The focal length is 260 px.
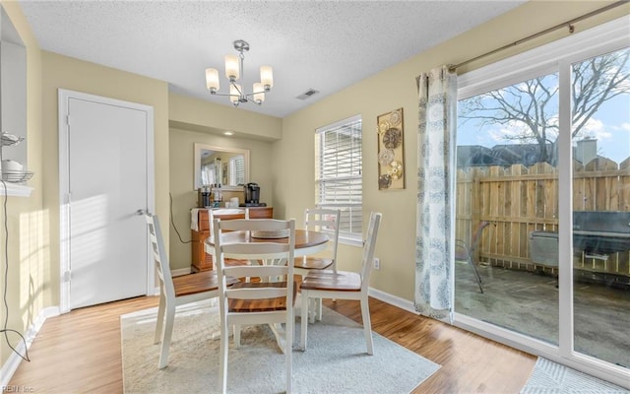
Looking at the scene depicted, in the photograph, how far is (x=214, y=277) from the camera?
82.4 inches

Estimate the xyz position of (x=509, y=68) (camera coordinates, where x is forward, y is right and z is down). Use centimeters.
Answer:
(203, 149, -99)

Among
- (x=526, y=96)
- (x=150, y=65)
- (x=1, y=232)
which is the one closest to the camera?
(x=1, y=232)

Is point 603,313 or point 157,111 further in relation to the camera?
point 157,111

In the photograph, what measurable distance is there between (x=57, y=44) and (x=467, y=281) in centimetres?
434

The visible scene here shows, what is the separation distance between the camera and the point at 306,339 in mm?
1988

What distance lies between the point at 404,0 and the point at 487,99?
3.56ft

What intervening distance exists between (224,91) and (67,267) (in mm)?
2594

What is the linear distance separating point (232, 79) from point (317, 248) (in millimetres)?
1509

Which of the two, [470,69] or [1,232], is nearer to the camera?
[1,232]

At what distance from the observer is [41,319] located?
240cm

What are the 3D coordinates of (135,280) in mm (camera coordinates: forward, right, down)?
(2961, -2018, 935)

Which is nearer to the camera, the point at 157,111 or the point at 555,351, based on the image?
the point at 555,351

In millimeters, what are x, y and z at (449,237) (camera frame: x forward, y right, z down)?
(2279, 1162, 353)

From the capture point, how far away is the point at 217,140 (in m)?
4.31

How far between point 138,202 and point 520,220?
3.72 meters

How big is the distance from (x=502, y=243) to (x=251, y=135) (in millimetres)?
3663

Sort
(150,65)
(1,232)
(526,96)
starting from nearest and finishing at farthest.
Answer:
(1,232) < (526,96) < (150,65)

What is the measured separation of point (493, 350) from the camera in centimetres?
195

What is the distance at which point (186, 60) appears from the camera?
8.85ft

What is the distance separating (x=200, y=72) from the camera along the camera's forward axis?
9.71ft

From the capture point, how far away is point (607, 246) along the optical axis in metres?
1.70

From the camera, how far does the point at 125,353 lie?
190 cm
